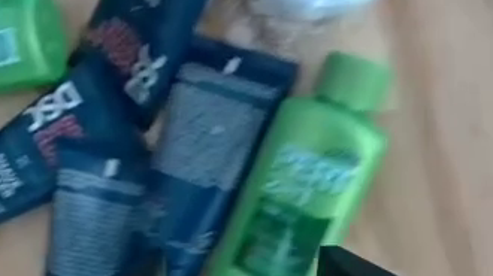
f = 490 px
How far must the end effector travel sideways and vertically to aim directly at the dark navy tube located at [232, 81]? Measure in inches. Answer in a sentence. Pointing the fingers straight at the dark navy tube located at [232, 81] calls for a shift of 0.0 inches to the left and 1.1 inches up.
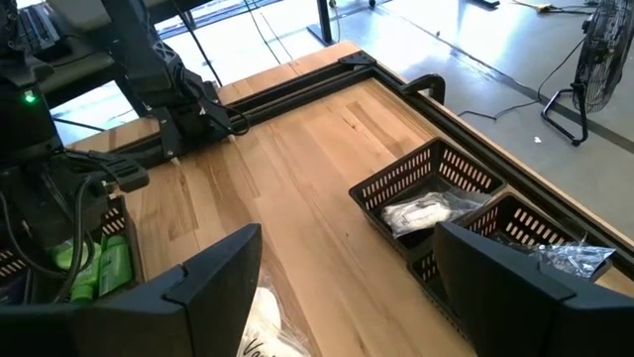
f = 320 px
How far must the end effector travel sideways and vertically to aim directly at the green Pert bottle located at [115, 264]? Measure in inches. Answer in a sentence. Pointing the fingers straight at the green Pert bottle located at [115, 264] calls for a shift of 10.8 inches to the left and 7.4 inches down.
